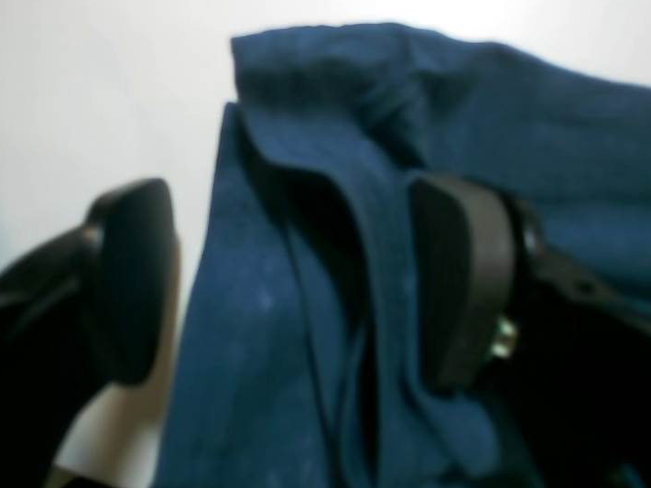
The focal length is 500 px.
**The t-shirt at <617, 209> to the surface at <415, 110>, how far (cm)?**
Around 4.8 cm.

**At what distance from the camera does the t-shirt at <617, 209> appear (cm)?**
The camera is 10.8 cm from the t-shirt at <617, 209>.

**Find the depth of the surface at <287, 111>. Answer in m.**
0.108 m, roughly.

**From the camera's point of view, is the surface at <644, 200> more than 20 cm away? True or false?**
False.

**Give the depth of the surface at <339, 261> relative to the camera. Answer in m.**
I'd say 0.105 m.

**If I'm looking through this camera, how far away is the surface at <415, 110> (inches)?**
Somewhere near 4.2 in.

